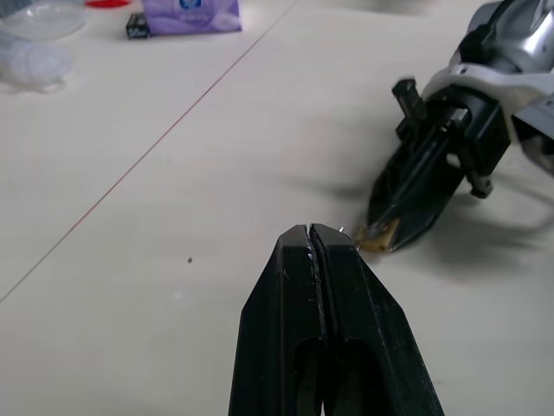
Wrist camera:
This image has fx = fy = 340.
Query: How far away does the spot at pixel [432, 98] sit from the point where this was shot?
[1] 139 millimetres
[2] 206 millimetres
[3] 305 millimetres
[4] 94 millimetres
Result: 2
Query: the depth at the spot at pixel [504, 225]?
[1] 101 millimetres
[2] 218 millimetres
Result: 2
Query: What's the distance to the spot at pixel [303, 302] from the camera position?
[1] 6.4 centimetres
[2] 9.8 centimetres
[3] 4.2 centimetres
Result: 1
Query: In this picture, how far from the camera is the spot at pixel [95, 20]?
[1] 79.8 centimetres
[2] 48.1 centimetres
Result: 2
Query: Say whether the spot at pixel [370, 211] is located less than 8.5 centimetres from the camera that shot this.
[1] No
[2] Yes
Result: 1
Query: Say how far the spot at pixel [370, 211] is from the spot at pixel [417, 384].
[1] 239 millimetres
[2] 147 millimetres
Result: 2
